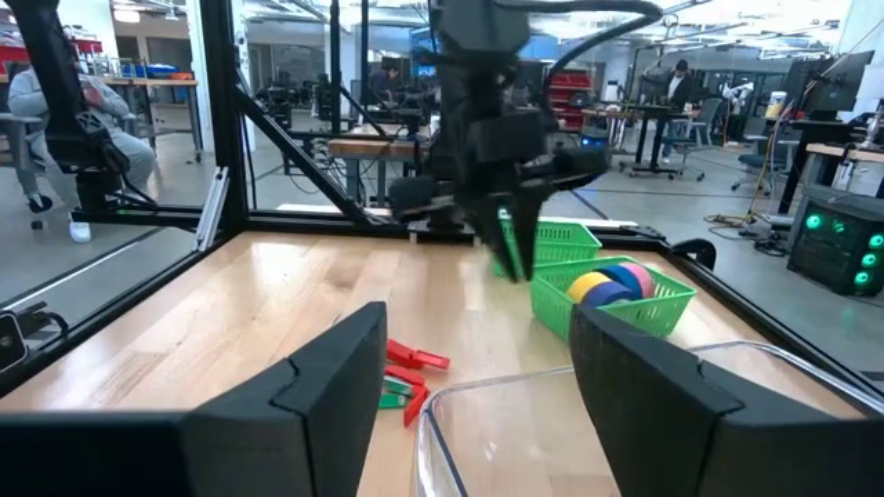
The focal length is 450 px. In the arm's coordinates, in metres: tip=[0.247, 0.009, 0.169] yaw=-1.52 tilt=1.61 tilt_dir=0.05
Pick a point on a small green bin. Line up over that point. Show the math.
Small green bin: at (649, 307)
Spot straight below the gripper: below the image
Gap right in the image ≈ 0.206 m
Gap up in the image ≈ 0.312 m
Image right, in the arm's axes = (cos(yaw), sin(yaw)) = (cos(-1.52), sin(-1.52)) = (0.051, -0.999)
Image up, in the arm's axes = (-sin(yaw), cos(yaw)) = (0.999, 0.051)
Move = gap right · image right + gap up · image up = 0.206 · (0.051, -0.999) + 0.312 · (0.999, 0.051) = (0.322, -0.190) m
New position = tip + move = (0.247, 0.009) + (0.322, -0.190) = (0.569, -0.181) m
Distance to move = √(0.322² + (-0.190)²) = 0.374 m
Lined up before moving (within 0.02 m)? 0.374 ≥ 0.02, so no
